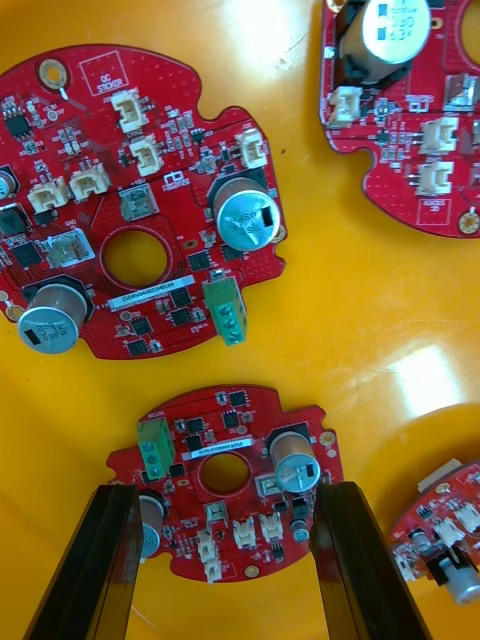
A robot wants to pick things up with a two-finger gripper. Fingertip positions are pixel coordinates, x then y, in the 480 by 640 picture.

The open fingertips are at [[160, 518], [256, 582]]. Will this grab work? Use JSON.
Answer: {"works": false, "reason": "blocked"}

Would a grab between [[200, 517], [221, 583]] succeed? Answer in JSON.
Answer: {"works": true}

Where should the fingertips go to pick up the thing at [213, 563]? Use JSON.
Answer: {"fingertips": [[209, 498], [210, 601]]}

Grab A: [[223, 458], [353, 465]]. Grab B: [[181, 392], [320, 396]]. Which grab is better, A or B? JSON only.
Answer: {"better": "A", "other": "misses"}

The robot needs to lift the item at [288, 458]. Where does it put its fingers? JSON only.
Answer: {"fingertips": [[243, 468], [338, 436]]}

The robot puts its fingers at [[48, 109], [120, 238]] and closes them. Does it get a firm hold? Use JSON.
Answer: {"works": true}

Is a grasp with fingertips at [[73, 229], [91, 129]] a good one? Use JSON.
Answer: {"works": false, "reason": "slips"}

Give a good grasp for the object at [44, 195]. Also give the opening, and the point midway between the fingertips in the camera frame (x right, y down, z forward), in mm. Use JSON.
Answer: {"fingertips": [[45, 130], [96, 235]], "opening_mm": 29, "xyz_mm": [-42, -33, 103]}

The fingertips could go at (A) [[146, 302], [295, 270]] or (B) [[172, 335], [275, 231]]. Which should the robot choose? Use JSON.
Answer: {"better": "A", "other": "blocked"}

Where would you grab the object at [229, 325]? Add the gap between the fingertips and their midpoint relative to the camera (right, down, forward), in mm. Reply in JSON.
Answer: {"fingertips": [[179, 321], [274, 288]], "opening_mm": 32, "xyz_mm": [-1, -2, 126]}

